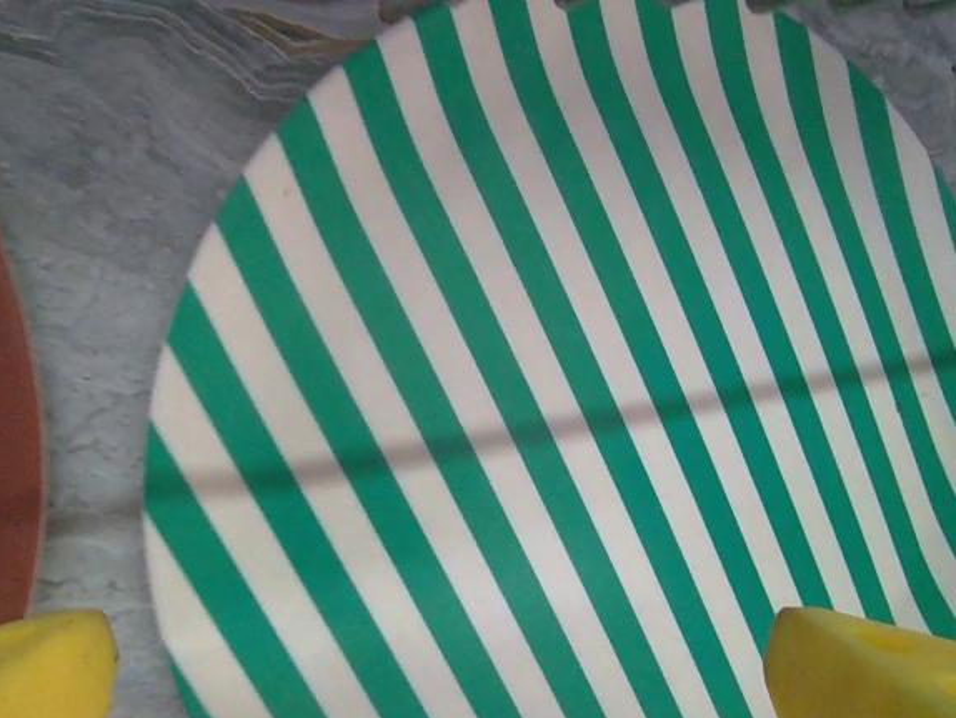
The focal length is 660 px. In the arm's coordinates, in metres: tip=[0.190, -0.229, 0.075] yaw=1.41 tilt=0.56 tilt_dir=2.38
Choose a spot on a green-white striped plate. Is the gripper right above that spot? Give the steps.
Green-white striped plate: pixel (558, 375)
Going straight down, the gripper lands at: (353, 556)
Gap right in the picture ≈ 0.051 m
Gap up in the picture ≈ 0.042 m
Picture right, in the arm's axes = (cos(yaw), sin(yaw)) = (cos(1.41), sin(1.41)) = (0.160, 0.987)
Picture up, in the arm's axes = (-sin(yaw), cos(yaw)) = (-0.987, 0.160)
Move = gap right * picture right + gap up * picture up = 0.051 * (0.160, 0.987) + 0.042 * (-0.987, 0.160) = (-0.033, 0.057) m
Target = tip + move = (0.190, -0.229) + (-0.033, 0.057) = (0.157, -0.172) m
Distance to move = sqrt((-0.033)^2 + 0.057^2) = 0.066 m
Lined up (within 0.02 m)? 0.066 >= 0.02, so no
